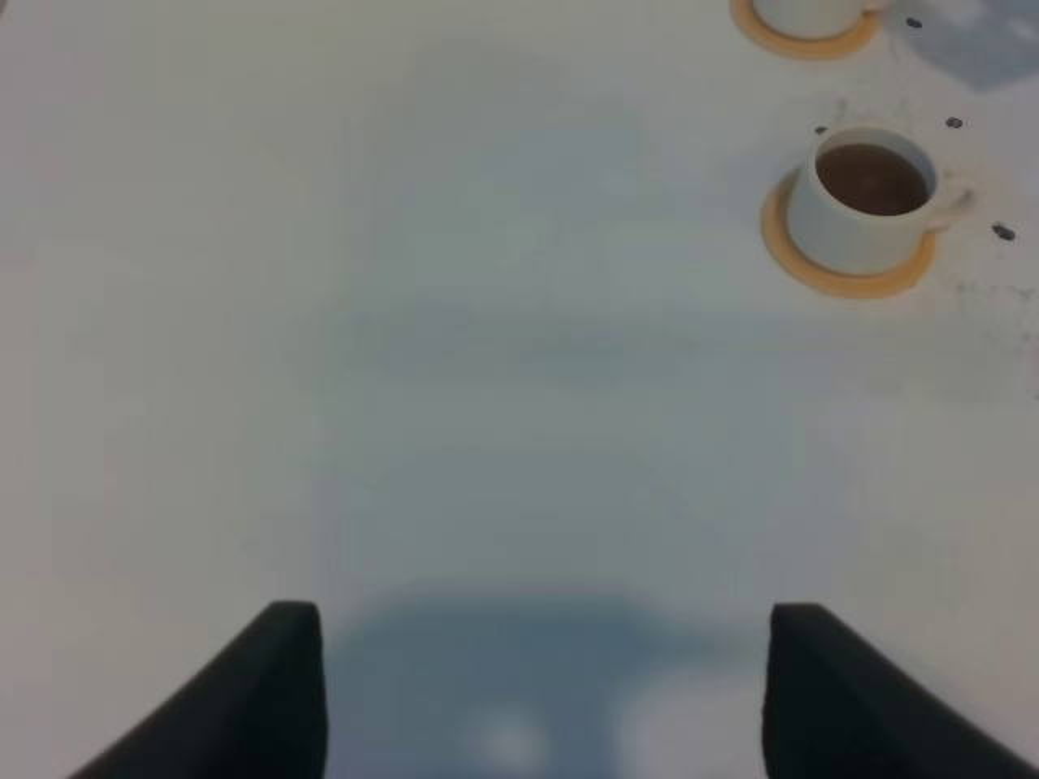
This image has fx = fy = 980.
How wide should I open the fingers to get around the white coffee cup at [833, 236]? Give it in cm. approximately 5.4 cm
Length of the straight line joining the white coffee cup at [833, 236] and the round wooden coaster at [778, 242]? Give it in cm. approximately 3.1 cm
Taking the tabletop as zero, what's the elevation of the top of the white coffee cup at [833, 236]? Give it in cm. approximately 4.0 cm
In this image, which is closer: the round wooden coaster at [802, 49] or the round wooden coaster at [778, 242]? the round wooden coaster at [778, 242]
